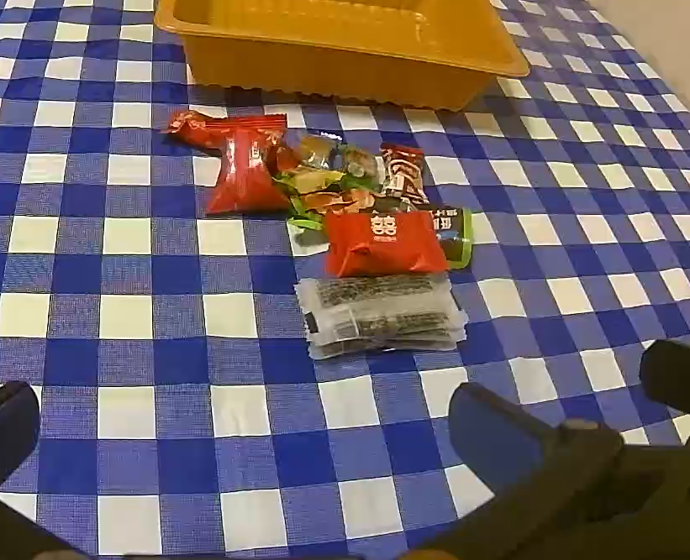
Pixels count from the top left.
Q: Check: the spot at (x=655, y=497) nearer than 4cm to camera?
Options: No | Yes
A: No
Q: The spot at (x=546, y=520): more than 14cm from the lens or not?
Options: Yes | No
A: No
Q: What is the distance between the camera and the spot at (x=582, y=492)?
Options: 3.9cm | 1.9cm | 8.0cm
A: 8.0cm
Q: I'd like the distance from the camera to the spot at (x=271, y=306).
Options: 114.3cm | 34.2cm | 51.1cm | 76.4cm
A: 34.2cm
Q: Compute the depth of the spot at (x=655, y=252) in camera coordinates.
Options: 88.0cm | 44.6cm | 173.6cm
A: 44.6cm
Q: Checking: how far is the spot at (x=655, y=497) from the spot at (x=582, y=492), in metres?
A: 0.011m
